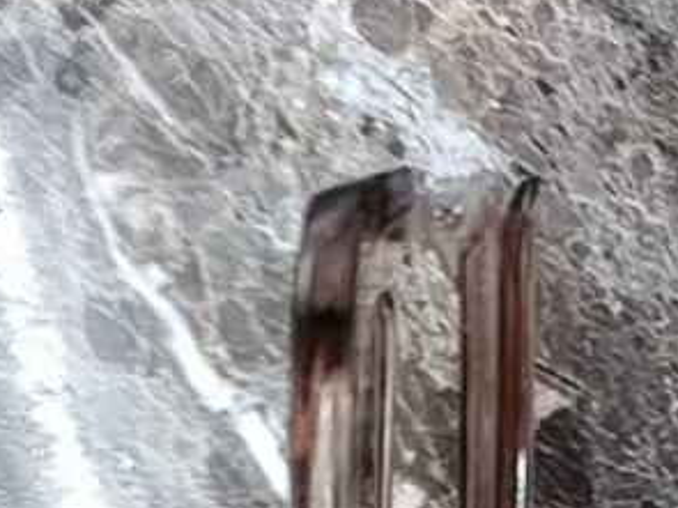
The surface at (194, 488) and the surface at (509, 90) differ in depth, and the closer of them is the surface at (194, 488).
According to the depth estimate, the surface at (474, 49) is 6.4 in from the camera.
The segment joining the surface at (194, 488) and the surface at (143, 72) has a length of 3.3 in.
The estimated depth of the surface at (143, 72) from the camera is 6.2 in.
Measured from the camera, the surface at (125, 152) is 6.1 in away.
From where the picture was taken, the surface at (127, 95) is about 6.2 in away.
